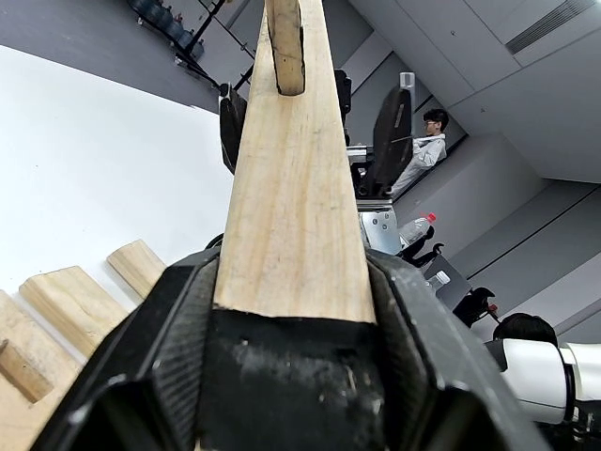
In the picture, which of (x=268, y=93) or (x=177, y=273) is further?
(x=268, y=93)

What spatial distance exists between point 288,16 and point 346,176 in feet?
0.20

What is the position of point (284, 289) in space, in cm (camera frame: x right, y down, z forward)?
(-0.4, 1.3, 7.4)

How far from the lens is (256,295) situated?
74mm

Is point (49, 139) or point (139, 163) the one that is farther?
point (139, 163)

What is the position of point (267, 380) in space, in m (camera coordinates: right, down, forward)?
(-0.008, 0.031, 0.064)

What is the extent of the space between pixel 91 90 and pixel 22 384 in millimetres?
507

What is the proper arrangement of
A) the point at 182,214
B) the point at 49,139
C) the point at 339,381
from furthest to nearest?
the point at 182,214 → the point at 49,139 → the point at 339,381

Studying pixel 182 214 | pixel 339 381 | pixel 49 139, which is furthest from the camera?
pixel 182 214

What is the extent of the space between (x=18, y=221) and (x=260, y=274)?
28.3 centimetres

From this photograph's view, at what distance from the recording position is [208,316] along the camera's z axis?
0.235 feet

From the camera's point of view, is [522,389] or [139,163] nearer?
[522,389]

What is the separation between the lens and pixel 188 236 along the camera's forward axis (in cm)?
40.7

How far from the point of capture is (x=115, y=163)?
0.39 metres

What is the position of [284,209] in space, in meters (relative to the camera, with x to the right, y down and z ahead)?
(-0.005, -0.010, 0.089)

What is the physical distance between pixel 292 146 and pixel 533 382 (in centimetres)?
29.0

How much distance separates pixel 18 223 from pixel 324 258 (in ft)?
0.97

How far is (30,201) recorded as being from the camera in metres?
0.26

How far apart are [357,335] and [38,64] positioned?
0.59 meters

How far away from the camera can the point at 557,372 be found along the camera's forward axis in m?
0.24

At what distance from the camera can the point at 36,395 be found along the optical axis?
152 mm

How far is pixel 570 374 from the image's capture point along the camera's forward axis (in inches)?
9.37

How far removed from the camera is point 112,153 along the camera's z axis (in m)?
0.40
